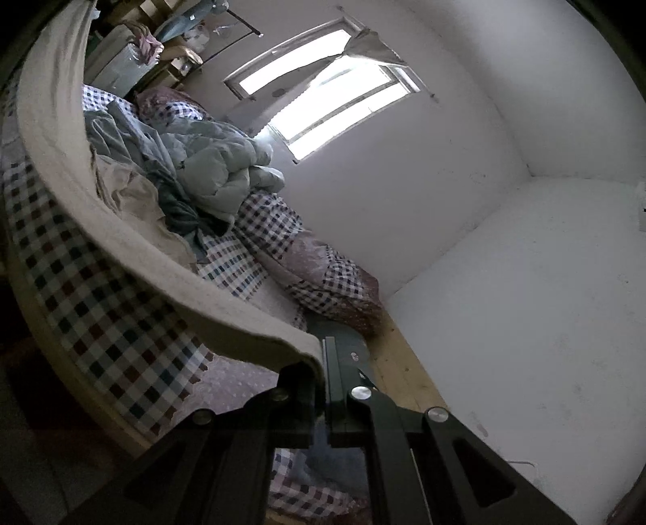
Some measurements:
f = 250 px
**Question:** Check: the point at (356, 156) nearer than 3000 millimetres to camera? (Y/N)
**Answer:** Y

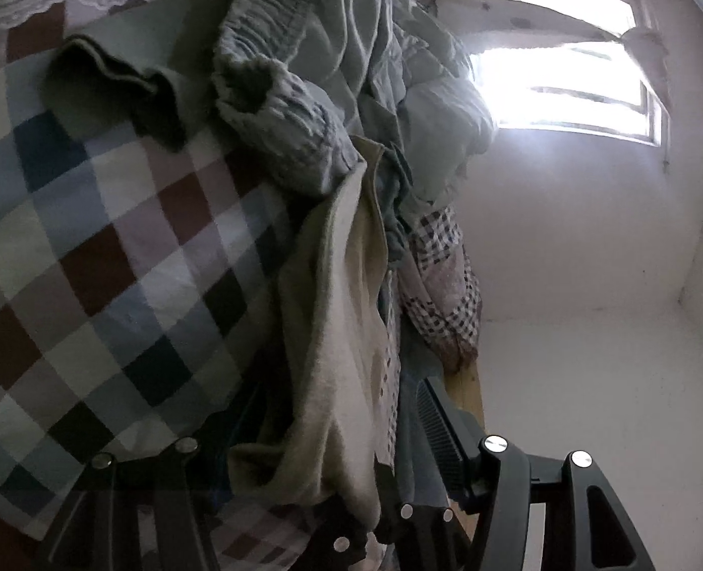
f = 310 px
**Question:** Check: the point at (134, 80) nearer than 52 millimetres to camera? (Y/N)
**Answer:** N

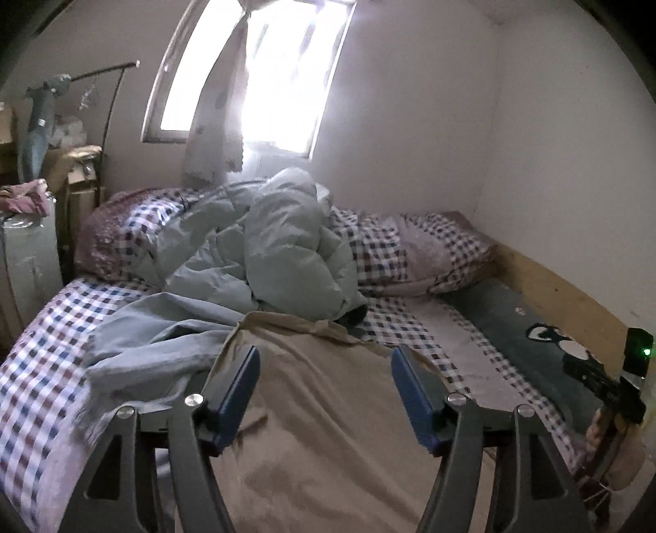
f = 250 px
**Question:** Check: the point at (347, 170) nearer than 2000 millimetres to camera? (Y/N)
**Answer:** Y

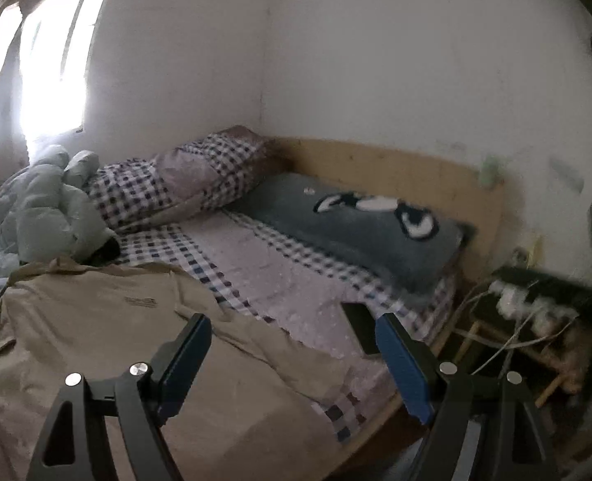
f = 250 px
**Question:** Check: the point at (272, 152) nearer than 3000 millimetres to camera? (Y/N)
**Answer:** Y

